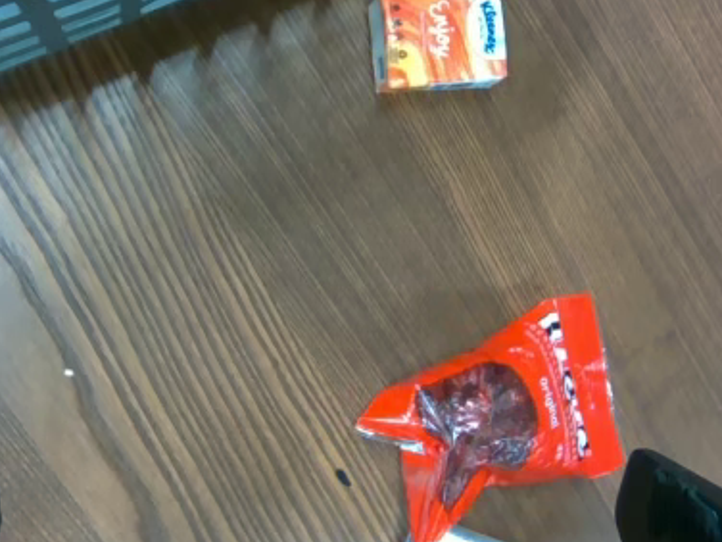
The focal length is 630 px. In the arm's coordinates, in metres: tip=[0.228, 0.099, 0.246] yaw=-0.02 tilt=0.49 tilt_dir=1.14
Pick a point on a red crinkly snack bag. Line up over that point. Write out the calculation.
Red crinkly snack bag: at (496, 419)
Where the gripper would land: (206, 321)
Gap right in the picture ≈ 0.156 m
Gap up in the picture ≈ -0.051 m
Picture right, in the arm's axes = (cos(yaw), sin(yaw)) = (cos(-0.02), sin(-0.02)) = (1.000, -0.020)
Picture up, in the arm's axes = (-sin(yaw), cos(yaw)) = (0.020, 1.000)
Move = gap right · picture right + gap up · picture up = 0.156 · (1.000, -0.020) + (-0.051) · (0.020, 1.000) = (0.155, -0.054) m
Goal = tip + move = (0.228, 0.099) + (0.155, -0.054) = (0.383, 0.045) m
Length of the move = √(0.155² + (-0.054)²) = 0.164 m
Lined up before the move (within 0.02 m)? 0.164 ≥ 0.02, so no
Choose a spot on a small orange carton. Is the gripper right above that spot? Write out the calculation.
Small orange carton: at (436, 25)
Where the gripper would land: (206, 321)
Gap right in the picture ≈ 0.123 m
Gap up in the picture ≈ 0.166 m
Picture right, in the arm's axes = (cos(yaw), sin(yaw)) = (cos(-0.02), sin(-0.02)) = (1.000, -0.020)
Picture up, in the arm's axes = (-sin(yaw), cos(yaw)) = (0.020, 1.000)
Move = gap right · picture right + gap up · picture up = 0.123 · (1.000, -0.020) + 0.166 · (0.020, 1.000) = (0.126, 0.164) m
Goal = tip + move = (0.228, 0.099) + (0.126, 0.164) = (0.354, 0.263) m
Length of the move = √(0.126² + 0.164²) = 0.207 m
Lined up (within 0.02 m)? 0.207 ≥ 0.02, so no
